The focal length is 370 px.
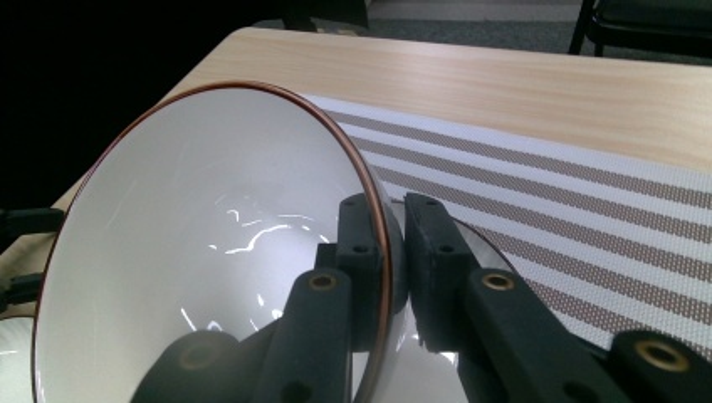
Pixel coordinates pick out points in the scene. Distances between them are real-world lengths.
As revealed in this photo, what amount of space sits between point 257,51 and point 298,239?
35.3 cm

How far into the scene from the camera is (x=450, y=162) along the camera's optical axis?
272 mm

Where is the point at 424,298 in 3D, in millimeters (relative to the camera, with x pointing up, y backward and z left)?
(-21, -80, -15)

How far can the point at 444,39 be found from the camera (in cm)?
142.3

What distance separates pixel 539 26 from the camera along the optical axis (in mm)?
1312

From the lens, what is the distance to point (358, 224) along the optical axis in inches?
3.48

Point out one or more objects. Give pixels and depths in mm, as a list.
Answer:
- bowl (209, 244): 180 mm

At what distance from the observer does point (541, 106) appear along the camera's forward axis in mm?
277

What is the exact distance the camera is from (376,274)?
0.077 m

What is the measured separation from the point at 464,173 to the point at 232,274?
0.171 metres

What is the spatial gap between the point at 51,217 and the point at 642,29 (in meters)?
0.892

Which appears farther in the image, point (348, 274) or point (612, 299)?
point (612, 299)

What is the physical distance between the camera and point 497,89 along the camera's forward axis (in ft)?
0.983

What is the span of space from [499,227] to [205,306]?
177mm

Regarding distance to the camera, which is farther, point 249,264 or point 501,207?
point 501,207

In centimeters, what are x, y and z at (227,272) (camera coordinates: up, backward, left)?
(-3.6, -18.1, 6.4)

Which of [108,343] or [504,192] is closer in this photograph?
[108,343]

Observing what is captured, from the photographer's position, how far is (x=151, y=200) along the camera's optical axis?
0.166 metres
